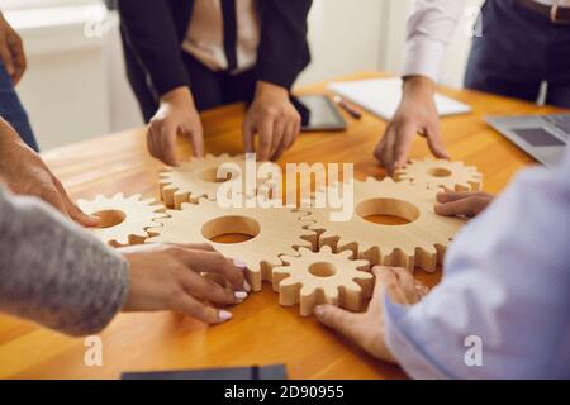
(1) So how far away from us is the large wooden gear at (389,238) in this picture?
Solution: The range from the camera to the large wooden gear at (389,238) is 1.12 metres.
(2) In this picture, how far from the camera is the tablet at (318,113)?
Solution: The z-distance from the camera to the tablet at (318,113) is 1.59 metres.
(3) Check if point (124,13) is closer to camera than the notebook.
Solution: Yes.
